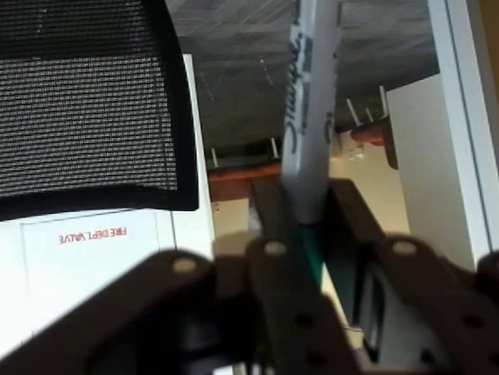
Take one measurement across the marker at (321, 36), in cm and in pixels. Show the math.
Real size ~ 1.1 cm
Opposite edges: (291, 34), (340, 38)
Apparent size = sqrt((340 - 291)**2 + (38 - 34)**2) = 49 px
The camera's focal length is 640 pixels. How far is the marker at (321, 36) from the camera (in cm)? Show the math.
Depth = focal length * real size / apparent size = 640 * 1.1 / 49 = 14.4 cm
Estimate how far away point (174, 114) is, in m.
0.949
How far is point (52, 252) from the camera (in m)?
2.861
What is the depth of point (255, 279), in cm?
11.7
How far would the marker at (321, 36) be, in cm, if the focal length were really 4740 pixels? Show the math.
Depth = focal length * real size / apparent size = 4740 * 1.1 / 49 = 106.4 cm
